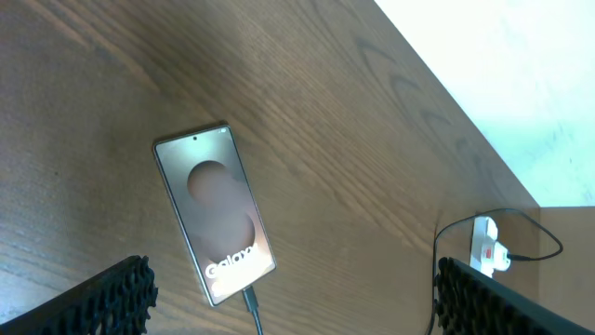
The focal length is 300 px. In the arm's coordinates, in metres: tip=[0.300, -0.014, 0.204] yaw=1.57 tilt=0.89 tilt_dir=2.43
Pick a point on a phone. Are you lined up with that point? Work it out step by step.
Phone: pixel (199, 163)
Where the gripper would land if lowered straight down: (143, 238)
Gap right in the picture: about 0.041 m
Gap up in the picture: about 0.069 m
Picture right, in the arm's axes = (cos(yaw), sin(yaw)) = (cos(1.57), sin(1.57)) = (0.001, 1.000)
Picture up, in the arm's axes = (-sin(yaw), cos(yaw)) = (-1.000, 0.001)
Move = gap right * picture right + gap up * picture up = 0.041 * (0.001, 1.000) + 0.069 * (-1.000, 0.001) = (-0.069, 0.041) m
New position = tip + move = (0.300, -0.014) + (-0.069, 0.041) = (0.231, 0.027) m
Length of the move = sqrt((-0.069)^2 + 0.041^2) = 0.080 m
Lined up (within 0.02 m)? 0.080 >= 0.02, so no
